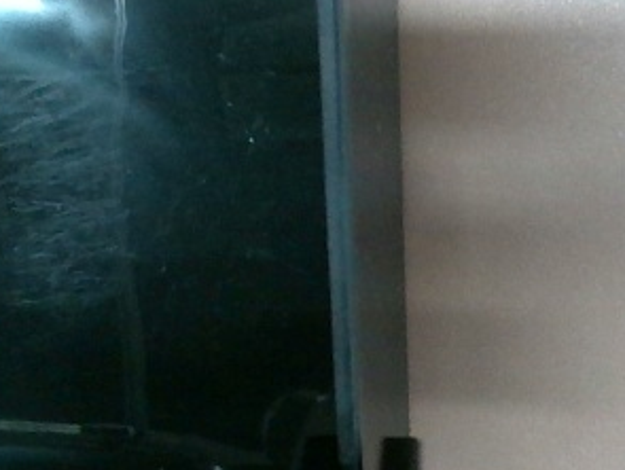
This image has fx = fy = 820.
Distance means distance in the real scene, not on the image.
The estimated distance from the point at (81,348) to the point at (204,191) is 67 mm.
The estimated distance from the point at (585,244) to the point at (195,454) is 136 mm.
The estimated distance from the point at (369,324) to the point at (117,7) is 132 mm.
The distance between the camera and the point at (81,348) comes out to 267 mm.
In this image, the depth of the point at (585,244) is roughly 227 mm.
